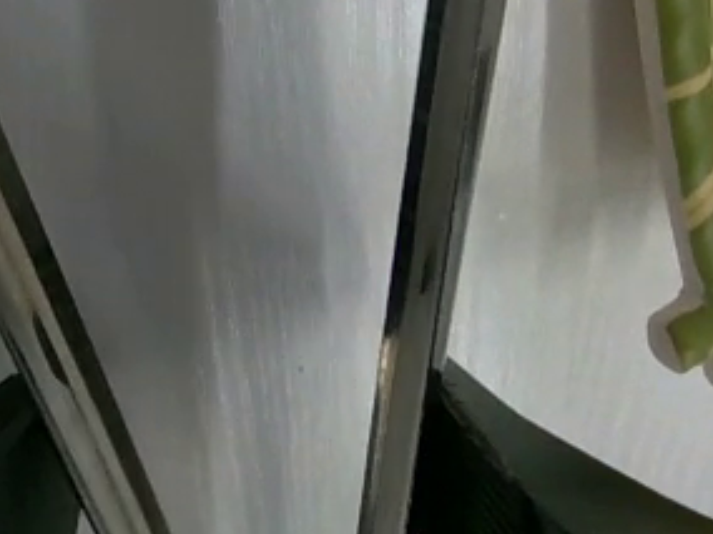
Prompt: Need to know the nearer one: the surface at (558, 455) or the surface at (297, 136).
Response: surface at (558, 455)

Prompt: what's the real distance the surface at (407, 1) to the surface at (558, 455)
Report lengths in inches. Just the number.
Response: 2.5

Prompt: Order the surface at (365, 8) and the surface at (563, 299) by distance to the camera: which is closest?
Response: surface at (365, 8)

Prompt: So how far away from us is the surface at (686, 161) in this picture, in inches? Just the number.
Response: 5.7

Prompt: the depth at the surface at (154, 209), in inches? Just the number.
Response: 5.3

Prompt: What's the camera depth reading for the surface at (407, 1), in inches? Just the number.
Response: 5.2

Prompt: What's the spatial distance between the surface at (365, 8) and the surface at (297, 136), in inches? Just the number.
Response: 0.8

